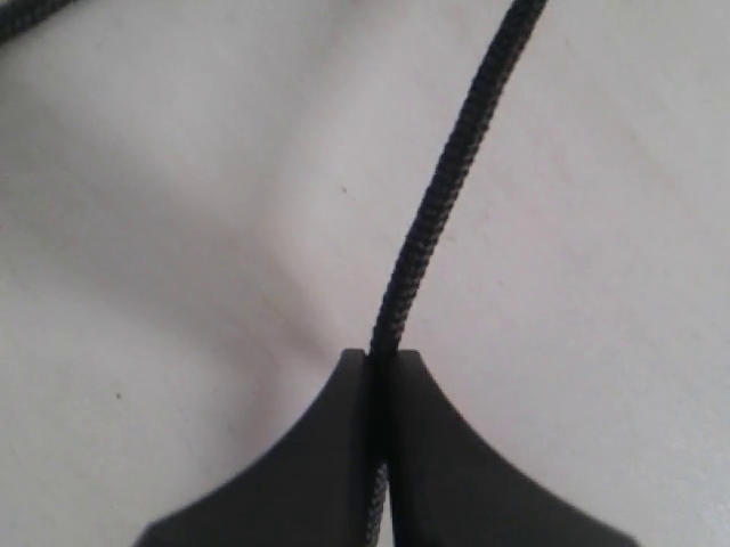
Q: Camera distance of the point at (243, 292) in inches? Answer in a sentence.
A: The distance between the lens and the point at (243, 292) is 5.2 inches.
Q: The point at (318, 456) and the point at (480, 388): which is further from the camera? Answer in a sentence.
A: Of the point at (318, 456) and the point at (480, 388), the camera is farther from the point at (480, 388).
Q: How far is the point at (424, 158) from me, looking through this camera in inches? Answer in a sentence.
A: The range from the camera to the point at (424, 158) is 5.2 inches.
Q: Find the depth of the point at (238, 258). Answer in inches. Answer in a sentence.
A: The point at (238, 258) sits 5.2 inches from the camera.
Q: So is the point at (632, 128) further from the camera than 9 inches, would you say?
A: No.
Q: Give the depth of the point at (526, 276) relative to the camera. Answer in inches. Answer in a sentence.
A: The point at (526, 276) lies at roughly 5.4 inches from the camera.
